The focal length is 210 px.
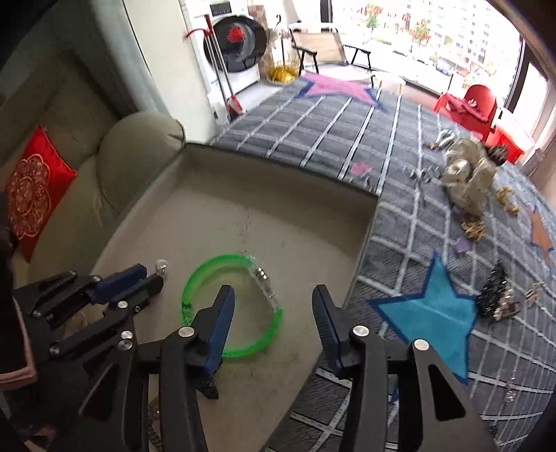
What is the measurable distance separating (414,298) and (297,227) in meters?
0.119

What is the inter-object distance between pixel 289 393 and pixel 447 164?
30.0cm

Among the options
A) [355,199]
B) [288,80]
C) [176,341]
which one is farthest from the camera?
[288,80]

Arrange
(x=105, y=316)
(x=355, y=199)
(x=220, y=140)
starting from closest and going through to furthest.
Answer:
(x=105, y=316) → (x=355, y=199) → (x=220, y=140)

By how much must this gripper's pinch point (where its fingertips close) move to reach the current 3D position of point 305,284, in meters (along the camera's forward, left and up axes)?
(0.029, -0.024, 0.001)

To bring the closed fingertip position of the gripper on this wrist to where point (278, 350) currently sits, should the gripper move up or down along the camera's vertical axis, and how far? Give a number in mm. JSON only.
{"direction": "down", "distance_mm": 44}

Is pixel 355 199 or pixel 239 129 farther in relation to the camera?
pixel 239 129

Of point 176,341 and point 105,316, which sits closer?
point 176,341

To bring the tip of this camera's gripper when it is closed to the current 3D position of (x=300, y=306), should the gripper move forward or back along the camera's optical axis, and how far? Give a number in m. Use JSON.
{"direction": "forward", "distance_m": 0.021}

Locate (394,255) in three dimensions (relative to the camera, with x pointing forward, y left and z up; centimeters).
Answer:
(16.3, -10.6, -1.5)

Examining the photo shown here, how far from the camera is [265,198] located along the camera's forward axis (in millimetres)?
197

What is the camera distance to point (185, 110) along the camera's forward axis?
0.837 metres

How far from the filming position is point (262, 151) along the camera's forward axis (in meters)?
0.239

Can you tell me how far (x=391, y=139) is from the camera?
0.774ft

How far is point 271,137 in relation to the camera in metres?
0.251

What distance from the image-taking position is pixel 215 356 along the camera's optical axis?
2.81 inches

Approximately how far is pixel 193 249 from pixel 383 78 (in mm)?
1725

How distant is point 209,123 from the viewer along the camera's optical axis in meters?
1.055

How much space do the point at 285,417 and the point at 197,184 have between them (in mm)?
225

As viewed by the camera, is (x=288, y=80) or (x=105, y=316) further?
(x=288, y=80)

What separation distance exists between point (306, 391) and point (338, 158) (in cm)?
22.8

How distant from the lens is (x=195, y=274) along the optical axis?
15.7 centimetres

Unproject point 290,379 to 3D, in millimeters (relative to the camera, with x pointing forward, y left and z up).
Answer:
(126, -13, -100)

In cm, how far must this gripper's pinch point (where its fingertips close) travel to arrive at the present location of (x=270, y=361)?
5.1

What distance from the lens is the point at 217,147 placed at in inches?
7.98

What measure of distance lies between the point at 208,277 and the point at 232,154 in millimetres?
119

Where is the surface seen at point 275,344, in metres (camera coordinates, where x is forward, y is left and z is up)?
(0.140, -0.002, -0.076)
